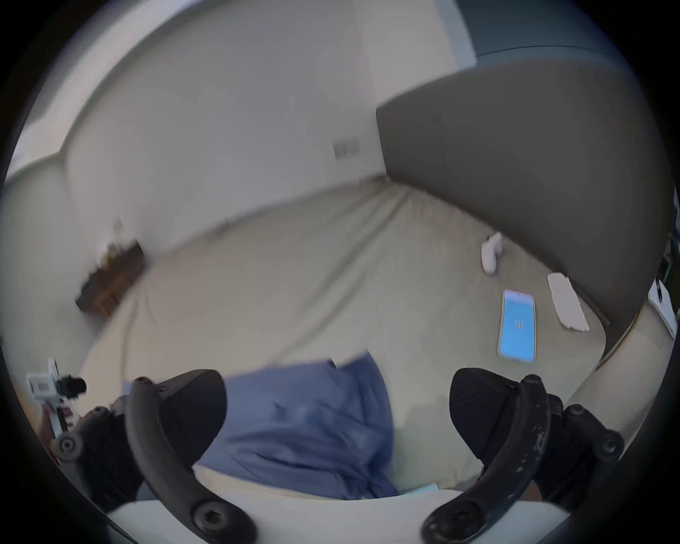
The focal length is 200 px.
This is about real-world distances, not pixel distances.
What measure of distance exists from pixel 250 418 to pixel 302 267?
1.401 ft

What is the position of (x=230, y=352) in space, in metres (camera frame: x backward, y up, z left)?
(-0.385, -0.180, 0.247)

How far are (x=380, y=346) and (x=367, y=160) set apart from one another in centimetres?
131.4

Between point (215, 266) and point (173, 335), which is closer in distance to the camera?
point (173, 335)

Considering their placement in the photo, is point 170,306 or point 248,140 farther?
point 248,140

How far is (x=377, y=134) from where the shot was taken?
3.770ft

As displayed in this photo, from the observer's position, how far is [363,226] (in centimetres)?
71.0

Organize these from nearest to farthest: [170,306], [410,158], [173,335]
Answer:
1. [173,335]
2. [170,306]
3. [410,158]

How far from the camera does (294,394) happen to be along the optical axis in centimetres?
27.3

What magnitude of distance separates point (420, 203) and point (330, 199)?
523mm

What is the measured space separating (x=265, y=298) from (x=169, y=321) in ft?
1.382

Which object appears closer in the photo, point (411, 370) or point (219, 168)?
point (411, 370)

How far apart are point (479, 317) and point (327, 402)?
0.996 feet

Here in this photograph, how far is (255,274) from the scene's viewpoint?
629 mm

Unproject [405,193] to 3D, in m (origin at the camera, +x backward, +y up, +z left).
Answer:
(-0.925, 0.398, -0.329)

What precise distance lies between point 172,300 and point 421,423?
921 millimetres

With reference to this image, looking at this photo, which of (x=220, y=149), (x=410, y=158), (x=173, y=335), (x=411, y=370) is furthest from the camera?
(x=220, y=149)

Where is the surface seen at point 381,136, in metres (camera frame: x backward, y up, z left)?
(-1.102, 0.883, -0.268)

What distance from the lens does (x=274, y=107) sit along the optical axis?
3.167 feet

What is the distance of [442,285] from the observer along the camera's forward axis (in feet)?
1.303

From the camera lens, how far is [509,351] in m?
0.237

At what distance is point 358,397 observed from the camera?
0.839 feet

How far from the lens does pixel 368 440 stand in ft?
0.648
